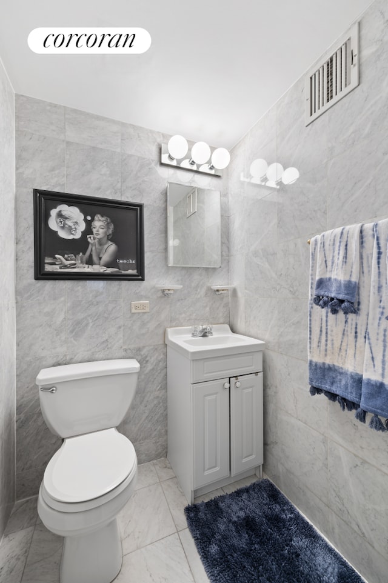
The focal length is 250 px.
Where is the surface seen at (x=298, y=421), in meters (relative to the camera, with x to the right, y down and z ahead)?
(0.58, 0.72, 1.37)

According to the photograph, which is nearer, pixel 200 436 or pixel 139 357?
pixel 200 436

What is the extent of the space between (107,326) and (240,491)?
1.30m

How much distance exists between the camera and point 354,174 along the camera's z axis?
1070 mm

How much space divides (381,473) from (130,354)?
141 centimetres

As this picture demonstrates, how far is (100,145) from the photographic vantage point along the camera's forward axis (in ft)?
5.39

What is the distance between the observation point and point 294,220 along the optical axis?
55.2 inches

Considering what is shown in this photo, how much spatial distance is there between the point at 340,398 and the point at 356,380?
0.12 meters

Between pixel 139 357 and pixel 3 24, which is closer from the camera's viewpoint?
pixel 3 24

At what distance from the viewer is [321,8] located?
3.42ft

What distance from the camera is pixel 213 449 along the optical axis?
144 centimetres

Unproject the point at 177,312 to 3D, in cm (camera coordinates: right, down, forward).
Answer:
(-12, 16, 185)

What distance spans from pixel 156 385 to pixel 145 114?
185 cm

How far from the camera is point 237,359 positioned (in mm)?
1508

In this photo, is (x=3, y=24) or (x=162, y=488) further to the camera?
(x=162, y=488)

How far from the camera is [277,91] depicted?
1.47 metres

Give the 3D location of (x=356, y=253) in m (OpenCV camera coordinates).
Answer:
(0.63, -0.15, 0.95)

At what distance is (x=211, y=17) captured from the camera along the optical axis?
42.4 inches

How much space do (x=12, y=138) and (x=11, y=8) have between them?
22.1 inches

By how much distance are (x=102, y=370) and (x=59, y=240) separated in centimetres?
84

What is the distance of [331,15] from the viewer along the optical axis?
3.48 feet
